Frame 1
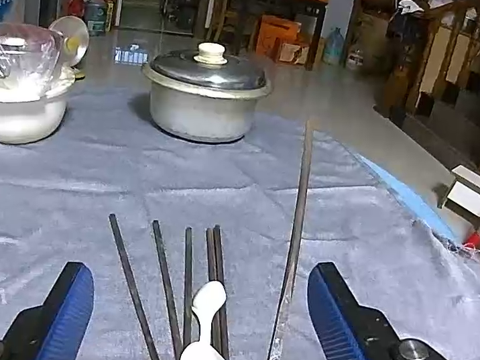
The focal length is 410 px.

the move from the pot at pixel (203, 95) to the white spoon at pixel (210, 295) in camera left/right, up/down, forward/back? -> 3 mm right, then 215 mm down, then 236 mm back
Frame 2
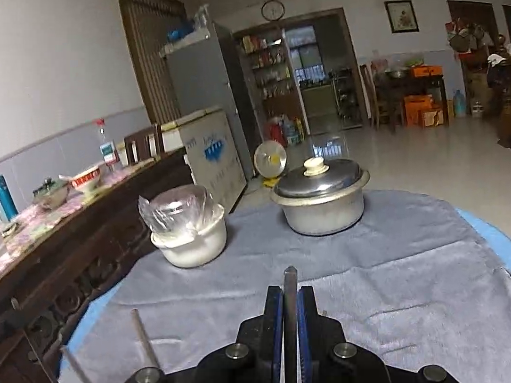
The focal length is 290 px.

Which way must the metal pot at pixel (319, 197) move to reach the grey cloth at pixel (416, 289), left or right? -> right
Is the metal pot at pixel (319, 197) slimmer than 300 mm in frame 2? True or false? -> true
